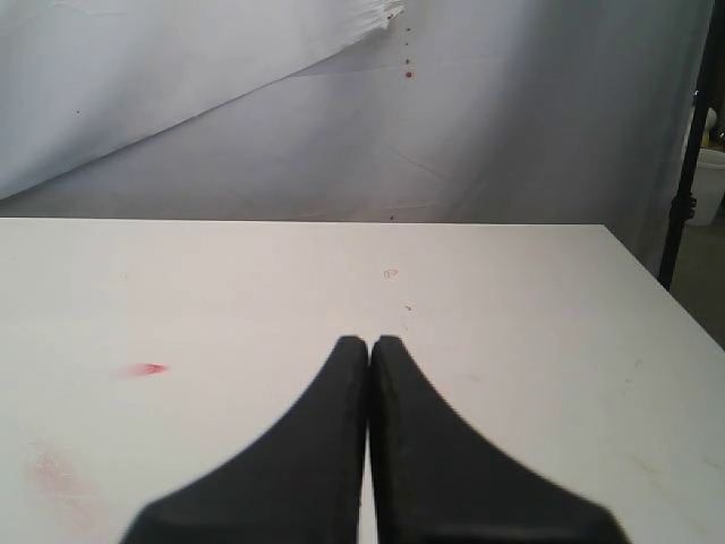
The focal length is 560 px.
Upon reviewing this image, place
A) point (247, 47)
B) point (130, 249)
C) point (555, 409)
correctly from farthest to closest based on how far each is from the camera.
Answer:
1. point (247, 47)
2. point (130, 249)
3. point (555, 409)

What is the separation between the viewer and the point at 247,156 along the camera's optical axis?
97.5 cm

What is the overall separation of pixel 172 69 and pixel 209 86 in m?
0.060

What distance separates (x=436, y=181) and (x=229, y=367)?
64.6cm

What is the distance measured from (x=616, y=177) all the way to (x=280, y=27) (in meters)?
0.649

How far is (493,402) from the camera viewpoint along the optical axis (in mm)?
430

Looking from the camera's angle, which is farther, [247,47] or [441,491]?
[247,47]

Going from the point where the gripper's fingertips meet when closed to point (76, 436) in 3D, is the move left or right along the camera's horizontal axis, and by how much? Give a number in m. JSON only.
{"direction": "left", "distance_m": 0.198}

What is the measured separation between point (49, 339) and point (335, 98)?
607mm

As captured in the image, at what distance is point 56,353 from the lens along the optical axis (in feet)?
1.545

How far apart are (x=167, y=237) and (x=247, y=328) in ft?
0.734

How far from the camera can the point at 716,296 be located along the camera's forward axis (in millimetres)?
2217

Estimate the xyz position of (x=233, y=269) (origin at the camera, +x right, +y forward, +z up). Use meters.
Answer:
(-0.138, 0.604, -0.021)

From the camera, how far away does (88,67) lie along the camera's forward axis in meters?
0.889

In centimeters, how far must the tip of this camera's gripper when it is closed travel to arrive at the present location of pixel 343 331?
39.0

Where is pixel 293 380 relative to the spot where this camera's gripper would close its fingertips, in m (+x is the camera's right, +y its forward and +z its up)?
(-0.055, 0.327, -0.071)

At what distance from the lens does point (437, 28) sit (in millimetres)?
905

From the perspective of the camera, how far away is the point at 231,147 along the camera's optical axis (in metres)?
0.966

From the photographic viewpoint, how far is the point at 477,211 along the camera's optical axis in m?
1.044

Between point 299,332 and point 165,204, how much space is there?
59.9cm

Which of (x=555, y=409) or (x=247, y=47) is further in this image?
(x=247, y=47)

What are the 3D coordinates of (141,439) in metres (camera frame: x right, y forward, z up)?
(-0.152, 0.389, -0.131)

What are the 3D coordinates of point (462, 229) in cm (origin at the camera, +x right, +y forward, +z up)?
(12.9, 71.0, 2.5)

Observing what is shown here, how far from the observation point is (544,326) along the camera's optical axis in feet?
1.711

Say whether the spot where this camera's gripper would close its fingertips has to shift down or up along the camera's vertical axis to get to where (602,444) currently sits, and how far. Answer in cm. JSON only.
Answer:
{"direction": "down", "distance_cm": 10.3}

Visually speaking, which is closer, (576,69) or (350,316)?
(350,316)

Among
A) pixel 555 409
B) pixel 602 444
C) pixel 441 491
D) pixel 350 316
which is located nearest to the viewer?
pixel 441 491
